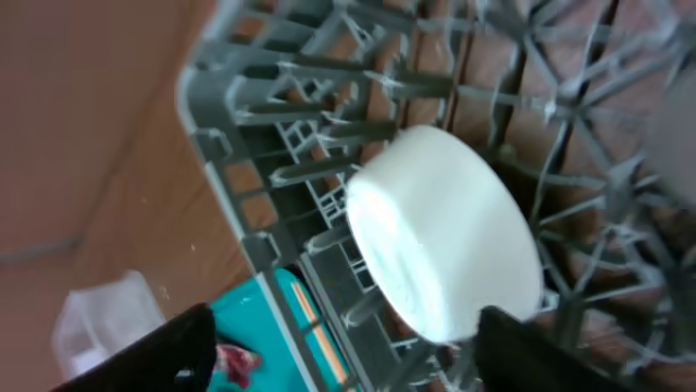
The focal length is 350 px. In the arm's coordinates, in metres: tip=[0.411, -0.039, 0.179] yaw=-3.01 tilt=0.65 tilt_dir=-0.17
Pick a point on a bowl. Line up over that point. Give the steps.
Bowl: at (446, 235)
Where the gripper would land: (438, 248)
Gap right in the image ~ 0.002 m
Gap up in the image ~ 0.005 m
Image right, in the arm's axes = (cos(yaw), sin(yaw)) = (cos(-3.01), sin(-3.01)) = (-0.991, -0.131)
Image up, in the arm's axes = (-sin(yaw), cos(yaw)) = (0.131, -0.991)
Move = gap right * image right + gap up * image up = 0.002 * (-0.991, -0.131) + 0.005 * (0.131, -0.991) = (-0.001, -0.005) m
New position = tip + move = (0.411, -0.039) + (-0.001, -0.005) = (0.410, -0.044) m
Length of the move = sqrt((-0.001)**2 + (-0.005)**2) = 0.005 m
Lined up before the move (within 0.02 m)? 0.005 < 0.02, so yes
